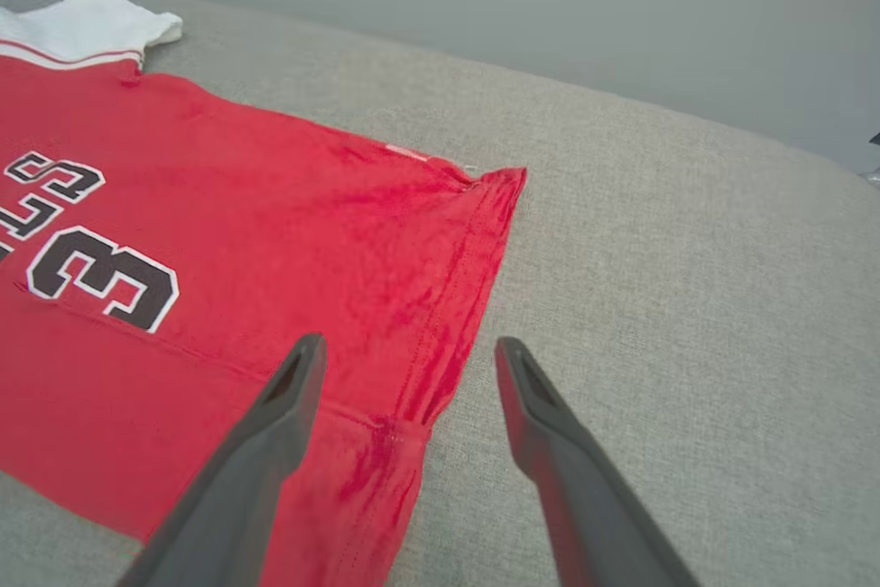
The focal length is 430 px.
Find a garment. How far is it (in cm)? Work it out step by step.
Location: (272, 239)
Endpoints: (44, 495), (219, 97)
Size in pixels = √((219 - 44)² + (495 - 97)²) = 435 px
Real size ≈ 24.7 cm
Distance from the camera = focal length · real size / size in pixels = 430 · 24.7 / 435 = 24.4 cm
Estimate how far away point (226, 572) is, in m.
0.06
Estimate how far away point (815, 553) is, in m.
0.19
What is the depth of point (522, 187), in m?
0.25
